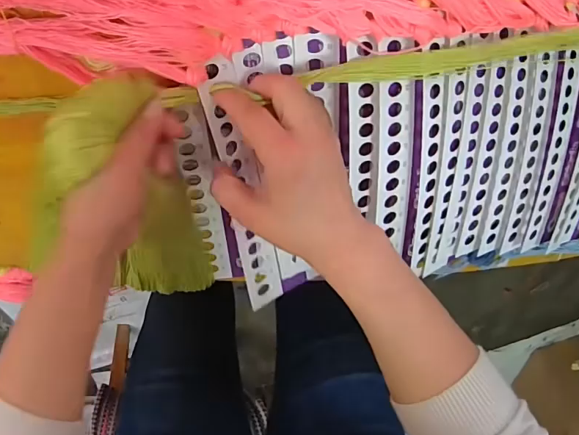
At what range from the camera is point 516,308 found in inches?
58.76

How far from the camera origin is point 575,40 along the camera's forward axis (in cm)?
26.8

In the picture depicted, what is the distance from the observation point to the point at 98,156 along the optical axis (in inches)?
9.34

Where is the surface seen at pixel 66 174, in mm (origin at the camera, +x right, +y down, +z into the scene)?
(-126, -22, 234)

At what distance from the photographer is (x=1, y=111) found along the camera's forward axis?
28.0cm

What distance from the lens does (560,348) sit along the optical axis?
5.395 feet

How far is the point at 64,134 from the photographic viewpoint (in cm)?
23.4

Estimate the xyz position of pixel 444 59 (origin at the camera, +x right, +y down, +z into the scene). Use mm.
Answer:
(103, -95, 264)

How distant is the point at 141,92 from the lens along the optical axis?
251 millimetres

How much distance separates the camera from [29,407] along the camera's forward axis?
0.228 metres

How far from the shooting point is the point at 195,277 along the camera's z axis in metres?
0.380
